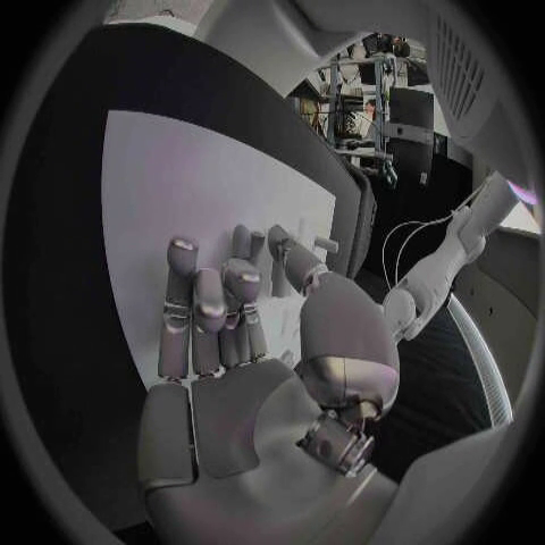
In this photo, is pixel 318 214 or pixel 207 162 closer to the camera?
pixel 207 162

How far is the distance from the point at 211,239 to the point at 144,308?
68 mm

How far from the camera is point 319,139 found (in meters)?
0.203

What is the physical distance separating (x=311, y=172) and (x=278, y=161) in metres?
0.086

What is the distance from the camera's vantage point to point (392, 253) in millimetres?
2489

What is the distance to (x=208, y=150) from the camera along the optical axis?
0.094m

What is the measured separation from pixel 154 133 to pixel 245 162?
7.7 centimetres

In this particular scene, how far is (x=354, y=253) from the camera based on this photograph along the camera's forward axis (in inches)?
33.21

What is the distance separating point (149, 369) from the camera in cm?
9.6

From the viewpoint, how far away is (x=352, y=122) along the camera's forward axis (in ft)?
2.760

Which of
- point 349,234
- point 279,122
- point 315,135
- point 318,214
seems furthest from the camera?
point 349,234

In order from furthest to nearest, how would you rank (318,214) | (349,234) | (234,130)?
(349,234), (318,214), (234,130)

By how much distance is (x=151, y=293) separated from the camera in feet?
0.294

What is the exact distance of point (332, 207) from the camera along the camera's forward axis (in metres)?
0.301

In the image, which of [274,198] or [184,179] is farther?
[274,198]

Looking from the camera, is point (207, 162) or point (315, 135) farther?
point (315, 135)

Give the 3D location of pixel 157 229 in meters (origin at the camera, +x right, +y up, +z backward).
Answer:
(-0.074, 0.022, -0.084)

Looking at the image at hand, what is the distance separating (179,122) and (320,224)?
0.250m

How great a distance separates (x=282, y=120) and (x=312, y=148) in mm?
78

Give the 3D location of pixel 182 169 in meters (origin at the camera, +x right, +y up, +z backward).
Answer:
(-0.058, 0.055, -0.085)

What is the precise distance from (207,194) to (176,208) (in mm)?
25

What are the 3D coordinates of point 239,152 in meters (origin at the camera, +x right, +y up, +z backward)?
(-0.024, 0.080, -0.113)

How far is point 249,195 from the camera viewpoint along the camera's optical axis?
0.134 m
